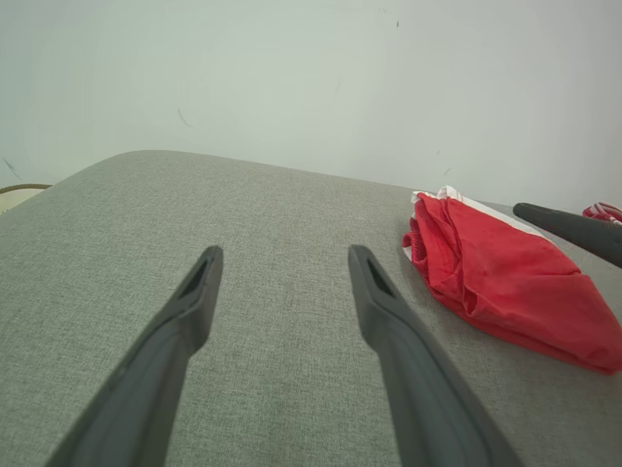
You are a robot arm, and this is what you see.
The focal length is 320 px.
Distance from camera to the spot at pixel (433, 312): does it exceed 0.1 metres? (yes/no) Yes.
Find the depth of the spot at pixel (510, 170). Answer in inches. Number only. 25.6
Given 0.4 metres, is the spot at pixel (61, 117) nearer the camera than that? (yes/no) No.
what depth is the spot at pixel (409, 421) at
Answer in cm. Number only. 6.4
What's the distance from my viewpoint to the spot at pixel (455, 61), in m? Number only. 0.558
